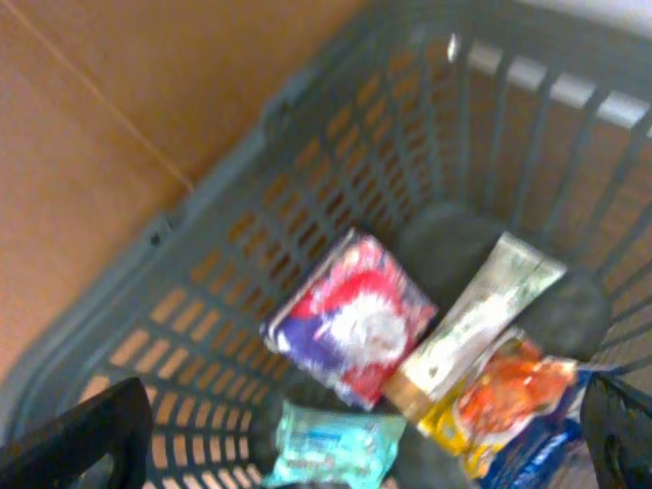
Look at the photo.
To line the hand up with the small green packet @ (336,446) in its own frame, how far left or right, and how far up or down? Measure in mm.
Move the gripper 29 millimetres left and 263 millimetres down.
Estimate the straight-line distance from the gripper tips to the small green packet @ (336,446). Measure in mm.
Looks like 335 millimetres.
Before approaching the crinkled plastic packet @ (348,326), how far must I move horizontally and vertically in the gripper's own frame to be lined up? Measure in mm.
Go 17 millimetres left and 156 millimetres down.
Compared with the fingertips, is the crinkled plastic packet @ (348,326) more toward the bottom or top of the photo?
The crinkled plastic packet @ (348,326) is nearer the top of the photo than the fingertips.
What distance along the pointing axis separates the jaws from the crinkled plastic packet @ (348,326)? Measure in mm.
238 millimetres along the approach axis.
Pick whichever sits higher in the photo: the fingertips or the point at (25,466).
In the photo, the fingertips appear higher than the point at (25,466).
